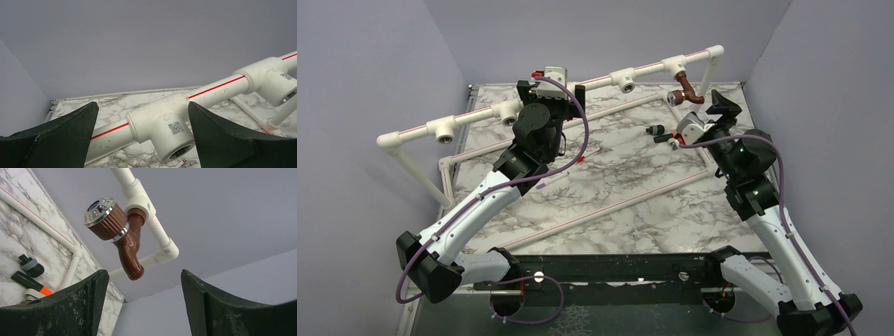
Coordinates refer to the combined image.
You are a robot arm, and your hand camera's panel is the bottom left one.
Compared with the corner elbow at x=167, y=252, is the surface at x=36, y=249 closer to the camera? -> No
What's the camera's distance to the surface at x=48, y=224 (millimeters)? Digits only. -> 525
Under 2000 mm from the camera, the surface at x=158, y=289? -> Yes
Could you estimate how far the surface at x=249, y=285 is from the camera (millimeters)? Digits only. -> 539
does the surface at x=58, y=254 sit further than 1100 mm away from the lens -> No
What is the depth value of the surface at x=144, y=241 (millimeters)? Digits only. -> 622
